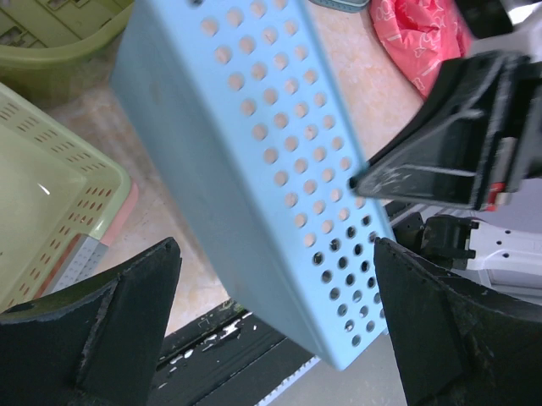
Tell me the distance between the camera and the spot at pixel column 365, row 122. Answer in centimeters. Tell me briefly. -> Roughly 62.2 centimetres from the viewpoint.
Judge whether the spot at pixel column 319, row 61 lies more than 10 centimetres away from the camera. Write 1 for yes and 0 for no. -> 1
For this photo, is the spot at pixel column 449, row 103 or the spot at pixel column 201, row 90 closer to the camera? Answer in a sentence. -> Pretty sure it's the spot at pixel column 201, row 90.
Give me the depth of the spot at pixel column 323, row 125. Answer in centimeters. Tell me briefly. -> Close to 20.6 centimetres.
